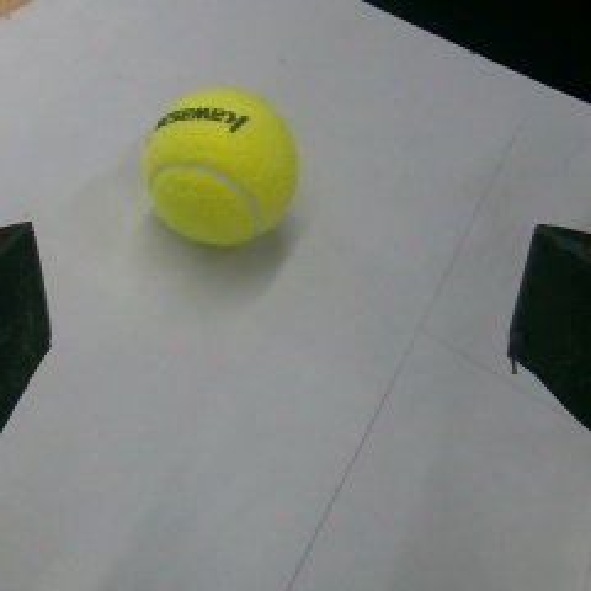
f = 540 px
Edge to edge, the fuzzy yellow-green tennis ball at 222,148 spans 6.2 cm.
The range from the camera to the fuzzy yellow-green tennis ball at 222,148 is 20.1 cm.
